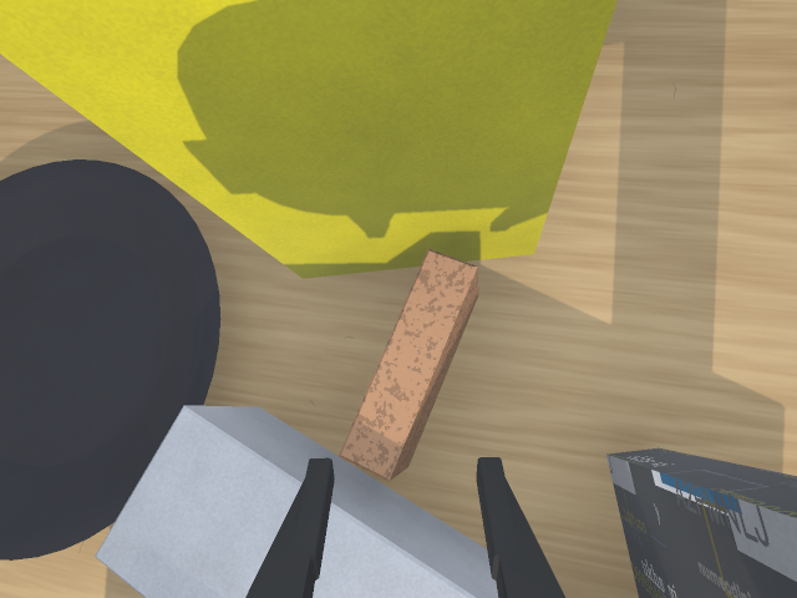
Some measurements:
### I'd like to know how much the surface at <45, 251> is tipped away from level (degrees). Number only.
1

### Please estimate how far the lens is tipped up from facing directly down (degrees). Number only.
16

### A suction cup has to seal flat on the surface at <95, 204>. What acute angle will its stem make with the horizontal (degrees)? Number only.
67

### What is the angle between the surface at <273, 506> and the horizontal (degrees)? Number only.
0

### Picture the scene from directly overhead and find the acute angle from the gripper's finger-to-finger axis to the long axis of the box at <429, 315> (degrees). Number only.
66

